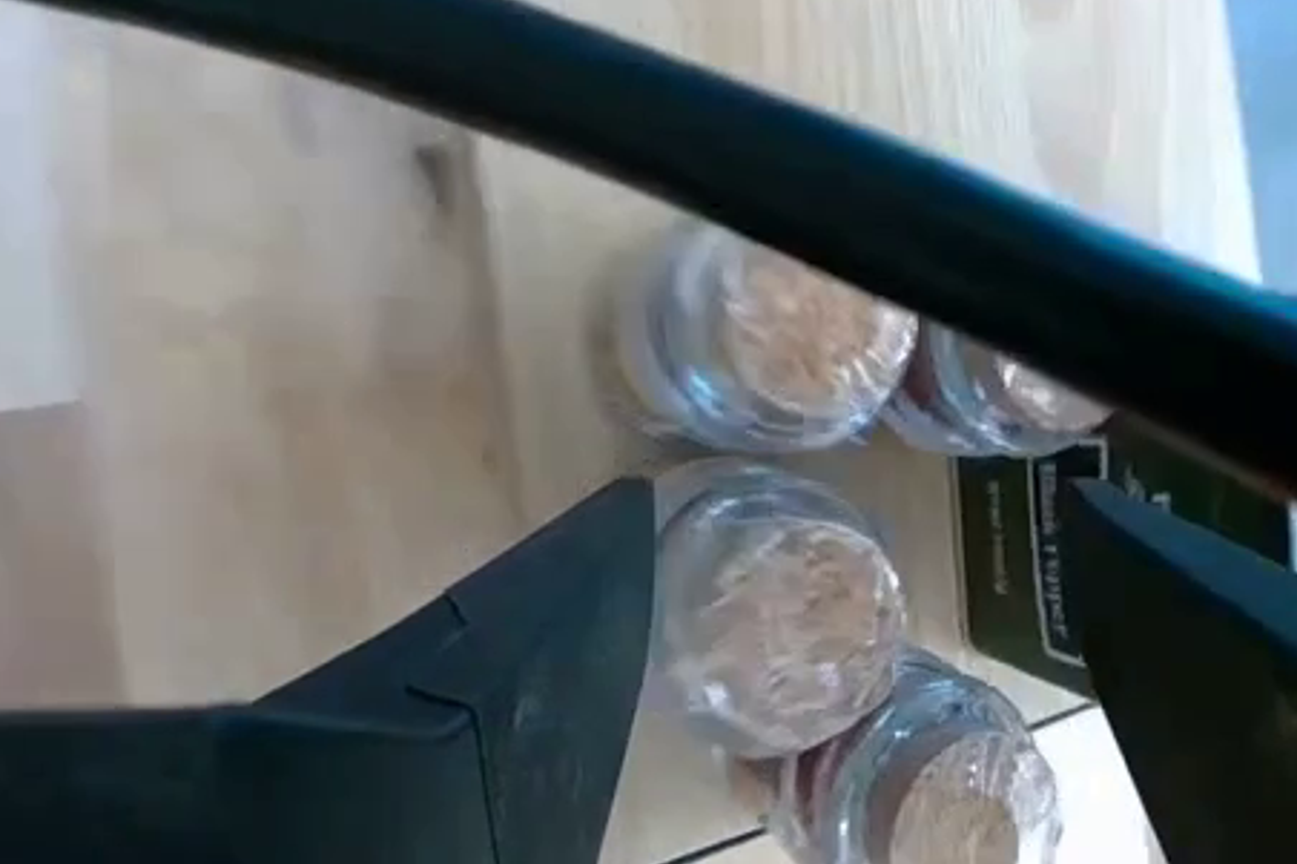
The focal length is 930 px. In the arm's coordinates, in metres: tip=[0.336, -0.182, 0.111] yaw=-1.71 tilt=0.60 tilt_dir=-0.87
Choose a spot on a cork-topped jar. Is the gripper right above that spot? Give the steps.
Cork-topped jar: at (753, 357)
Where the gripper would land: (791, 502)
Gap right in the picture ≈ -0.005 m
Gap up in the picture ≈ 0.021 m
Picture right, in the arm's axes = (cos(yaw), sin(yaw)) = (cos(-1.71), sin(-1.71)) = (-0.139, -0.990)
Picture up, in the arm's axes = (-sin(yaw), cos(yaw)) = (0.990, -0.139)
Move = gap right × picture right + gap up × picture up = -0.005 × (-0.139, -0.990) + 0.021 × (0.990, -0.139) = (0.021, 0.002) m
New position = tip + move = (0.336, -0.182) + (0.021, 0.002) = (0.357, -0.180) m
Distance to move = √(0.021² + 0.002²) = 0.021 m
Lined up (within 0.02 m)? 0.021 ≥ 0.02, so no
